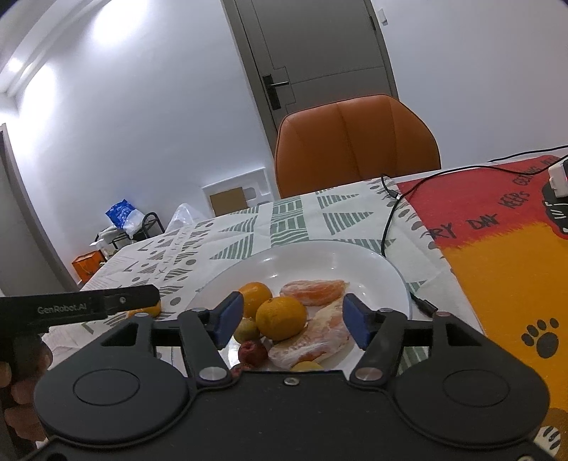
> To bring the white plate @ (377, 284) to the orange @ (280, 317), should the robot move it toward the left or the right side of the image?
left
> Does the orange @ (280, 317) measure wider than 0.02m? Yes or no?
yes
